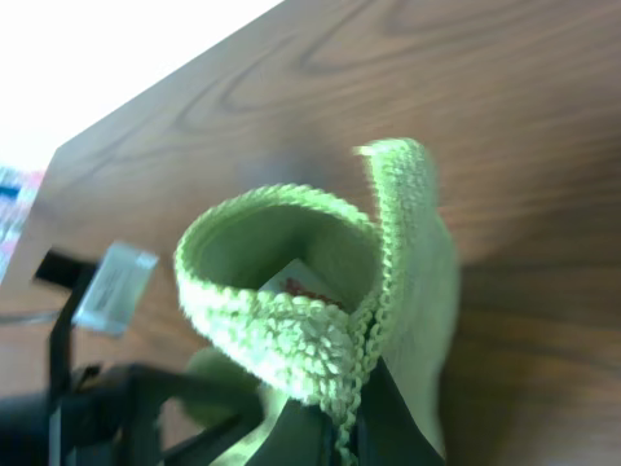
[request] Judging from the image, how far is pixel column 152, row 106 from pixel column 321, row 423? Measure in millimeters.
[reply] 591 millimetres
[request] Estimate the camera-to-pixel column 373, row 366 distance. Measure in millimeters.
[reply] 80 millimetres
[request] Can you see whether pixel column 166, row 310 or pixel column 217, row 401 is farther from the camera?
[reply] Pixel column 166, row 310
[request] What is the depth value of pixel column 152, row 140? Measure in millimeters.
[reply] 533 millimetres
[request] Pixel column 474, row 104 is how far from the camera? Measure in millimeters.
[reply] 228 millimetres
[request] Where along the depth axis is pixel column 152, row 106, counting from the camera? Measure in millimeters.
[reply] 579 millimetres
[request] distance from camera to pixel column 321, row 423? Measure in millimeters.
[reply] 66 millimetres
